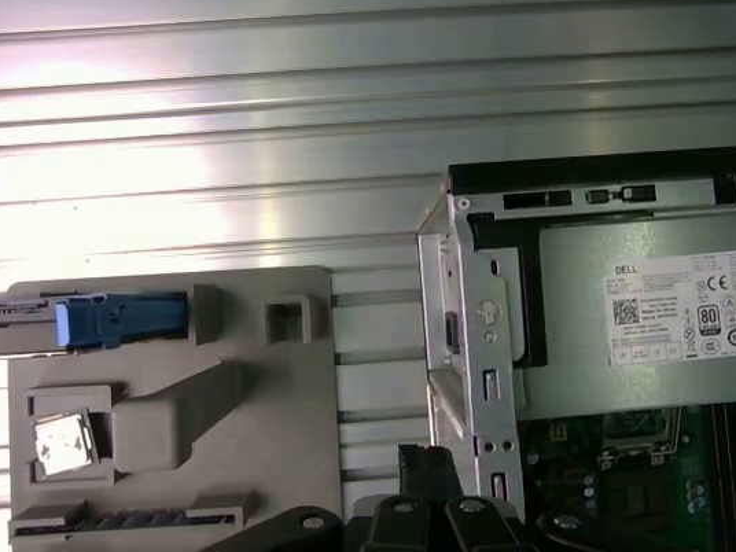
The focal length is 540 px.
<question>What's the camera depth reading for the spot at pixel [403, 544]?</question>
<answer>94 millimetres</answer>
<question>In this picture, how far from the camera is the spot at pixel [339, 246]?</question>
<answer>376 millimetres</answer>
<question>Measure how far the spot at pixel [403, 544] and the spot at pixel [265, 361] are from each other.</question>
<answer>286 millimetres</answer>
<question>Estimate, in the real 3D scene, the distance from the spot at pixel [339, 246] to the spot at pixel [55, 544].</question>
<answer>271 millimetres</answer>
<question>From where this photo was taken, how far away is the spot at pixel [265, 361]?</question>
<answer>370 millimetres</answer>
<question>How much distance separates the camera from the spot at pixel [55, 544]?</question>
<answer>366 millimetres</answer>
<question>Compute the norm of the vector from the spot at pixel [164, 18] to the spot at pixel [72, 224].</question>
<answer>158 millimetres</answer>
